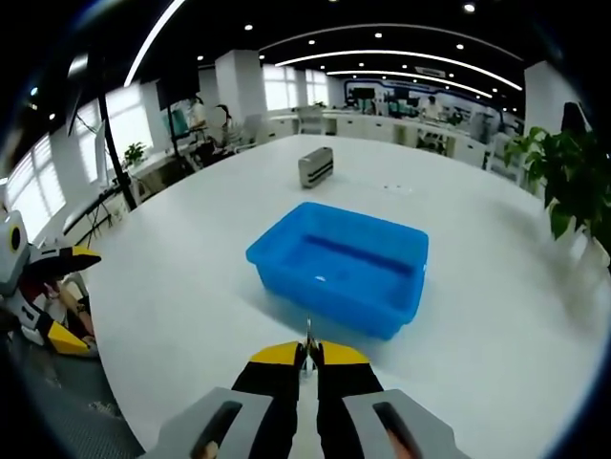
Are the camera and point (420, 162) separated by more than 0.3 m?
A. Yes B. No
A
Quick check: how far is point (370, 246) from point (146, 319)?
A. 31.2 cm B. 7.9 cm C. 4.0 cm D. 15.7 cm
A
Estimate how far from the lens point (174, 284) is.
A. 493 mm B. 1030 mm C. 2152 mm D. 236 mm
D
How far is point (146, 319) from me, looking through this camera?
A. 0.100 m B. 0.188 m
B
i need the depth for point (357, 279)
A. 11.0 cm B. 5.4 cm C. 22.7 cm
C
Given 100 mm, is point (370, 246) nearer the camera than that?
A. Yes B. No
B
